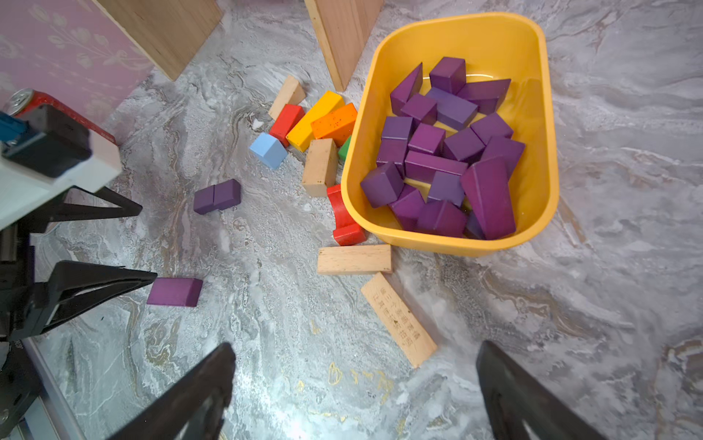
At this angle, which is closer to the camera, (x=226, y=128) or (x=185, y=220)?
(x=185, y=220)

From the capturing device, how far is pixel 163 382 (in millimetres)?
260

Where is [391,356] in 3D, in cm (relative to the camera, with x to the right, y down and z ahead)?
(3.5, 11.5, 21.6)

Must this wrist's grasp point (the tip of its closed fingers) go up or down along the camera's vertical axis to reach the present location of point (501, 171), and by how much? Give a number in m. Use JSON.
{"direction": "up", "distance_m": 0.085}

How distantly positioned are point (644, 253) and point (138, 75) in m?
0.898

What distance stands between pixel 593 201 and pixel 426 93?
0.676 ft

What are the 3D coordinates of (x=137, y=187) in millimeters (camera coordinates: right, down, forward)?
(-346, -42, 399)

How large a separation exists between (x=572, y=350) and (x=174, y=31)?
0.735 meters

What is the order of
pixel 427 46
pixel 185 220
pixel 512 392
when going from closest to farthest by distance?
pixel 512 392 < pixel 427 46 < pixel 185 220

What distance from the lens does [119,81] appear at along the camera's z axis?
0.560m

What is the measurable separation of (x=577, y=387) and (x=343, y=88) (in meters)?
0.385

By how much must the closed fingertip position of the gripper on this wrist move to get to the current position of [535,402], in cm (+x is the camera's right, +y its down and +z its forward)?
(4.7, -0.6, -3.1)

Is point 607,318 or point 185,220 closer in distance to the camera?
point 607,318

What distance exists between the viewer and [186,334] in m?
0.275

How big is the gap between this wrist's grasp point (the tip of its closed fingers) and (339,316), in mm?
152

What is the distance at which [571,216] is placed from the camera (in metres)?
0.224

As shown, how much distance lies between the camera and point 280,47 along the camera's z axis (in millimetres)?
455

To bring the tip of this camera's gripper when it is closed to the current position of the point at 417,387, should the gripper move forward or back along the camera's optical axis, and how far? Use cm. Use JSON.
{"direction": "forward", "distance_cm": 10.8}

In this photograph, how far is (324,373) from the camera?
0.225 m

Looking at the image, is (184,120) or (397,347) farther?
(184,120)

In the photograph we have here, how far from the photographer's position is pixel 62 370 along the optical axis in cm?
29.7

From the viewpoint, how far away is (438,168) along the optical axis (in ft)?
0.788

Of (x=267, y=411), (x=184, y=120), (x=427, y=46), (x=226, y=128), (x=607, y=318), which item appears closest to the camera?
(x=607, y=318)

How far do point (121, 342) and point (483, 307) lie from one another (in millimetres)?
399

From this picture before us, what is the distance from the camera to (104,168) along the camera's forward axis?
0.580ft

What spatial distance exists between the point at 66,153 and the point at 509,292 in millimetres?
341

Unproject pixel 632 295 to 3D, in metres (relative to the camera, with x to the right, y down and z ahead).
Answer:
(0.219, 0.058, 0.192)
